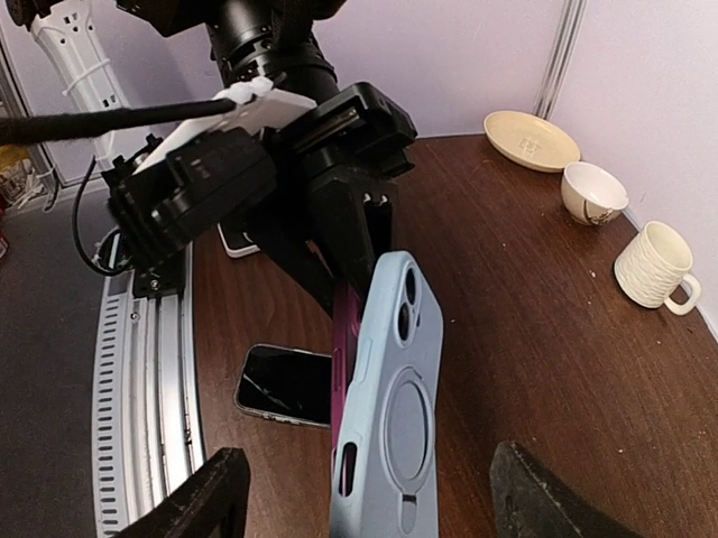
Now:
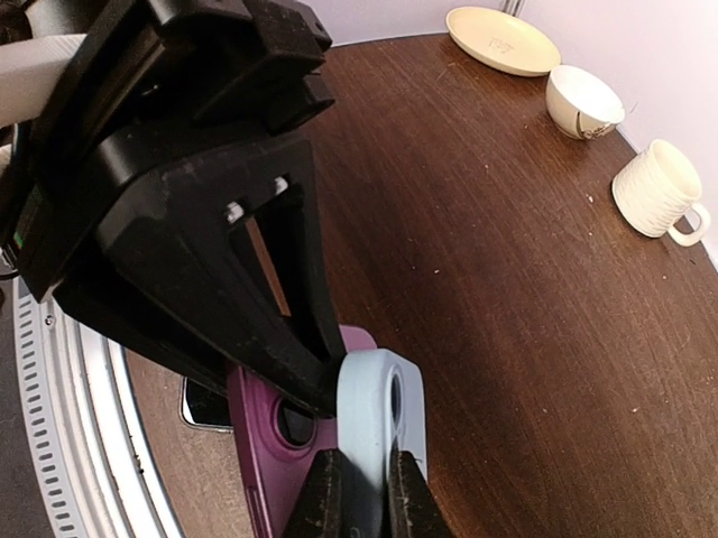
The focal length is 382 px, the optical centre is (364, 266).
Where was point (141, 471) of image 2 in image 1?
[189, 442]
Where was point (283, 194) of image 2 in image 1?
moved
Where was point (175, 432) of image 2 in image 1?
[226, 413]
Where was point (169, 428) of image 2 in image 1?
[222, 410]
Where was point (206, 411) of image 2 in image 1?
[257, 399]
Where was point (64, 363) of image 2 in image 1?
[140, 350]
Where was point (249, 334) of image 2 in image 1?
moved
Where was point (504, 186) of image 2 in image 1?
[516, 261]
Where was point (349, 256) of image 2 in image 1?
hidden
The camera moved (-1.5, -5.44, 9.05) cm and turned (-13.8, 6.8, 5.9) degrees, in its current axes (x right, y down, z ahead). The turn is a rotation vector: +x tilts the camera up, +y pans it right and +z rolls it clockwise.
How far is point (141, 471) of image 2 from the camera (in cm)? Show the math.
Same point in image 1: (189, 442)
Lens distortion: too large to triangulate
Depth by eye ≈ 23.9 cm
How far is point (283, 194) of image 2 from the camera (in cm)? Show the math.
Same point in image 1: it moved, so can't triangulate
Depth by eye ≈ 10.0 cm
